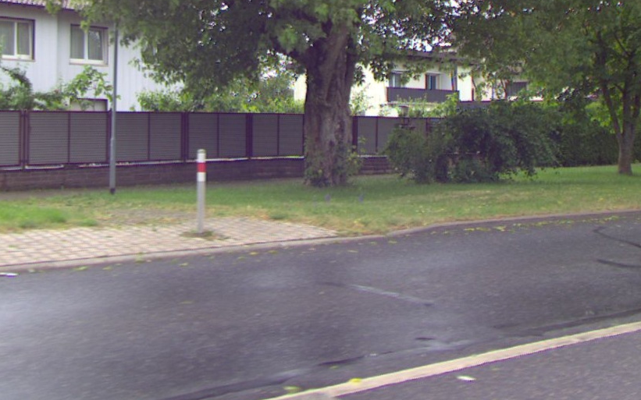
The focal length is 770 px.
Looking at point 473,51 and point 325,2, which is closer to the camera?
point 325,2

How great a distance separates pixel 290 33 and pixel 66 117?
7985 mm

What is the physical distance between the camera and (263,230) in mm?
8479

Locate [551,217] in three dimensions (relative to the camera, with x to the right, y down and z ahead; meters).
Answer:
(2.90, 0.19, 10.56)

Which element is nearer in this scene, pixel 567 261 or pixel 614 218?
pixel 567 261

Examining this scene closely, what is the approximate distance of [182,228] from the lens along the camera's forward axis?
27.2ft

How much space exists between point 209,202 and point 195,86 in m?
8.05

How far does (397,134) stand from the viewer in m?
20.9

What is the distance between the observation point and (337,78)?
732 inches

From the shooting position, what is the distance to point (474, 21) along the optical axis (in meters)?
18.6

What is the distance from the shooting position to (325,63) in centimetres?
1636

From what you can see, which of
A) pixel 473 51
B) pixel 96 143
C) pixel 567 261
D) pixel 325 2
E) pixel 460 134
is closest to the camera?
pixel 567 261

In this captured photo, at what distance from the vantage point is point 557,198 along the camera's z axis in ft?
39.2

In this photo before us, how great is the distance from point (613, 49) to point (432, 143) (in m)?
8.92

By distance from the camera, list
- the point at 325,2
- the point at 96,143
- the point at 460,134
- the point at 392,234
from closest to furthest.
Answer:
1. the point at 392,234
2. the point at 325,2
3. the point at 96,143
4. the point at 460,134

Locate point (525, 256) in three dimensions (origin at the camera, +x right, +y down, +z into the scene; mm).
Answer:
(1938, 505, 7969)

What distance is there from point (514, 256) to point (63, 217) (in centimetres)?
489

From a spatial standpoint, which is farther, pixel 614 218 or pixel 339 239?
pixel 614 218

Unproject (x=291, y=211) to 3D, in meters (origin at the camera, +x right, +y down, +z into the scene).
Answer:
(-0.38, 0.13, 9.78)

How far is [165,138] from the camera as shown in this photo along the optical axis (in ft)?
65.3

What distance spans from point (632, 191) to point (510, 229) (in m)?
4.19

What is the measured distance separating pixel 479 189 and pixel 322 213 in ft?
16.0

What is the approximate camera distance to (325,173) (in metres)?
18.7
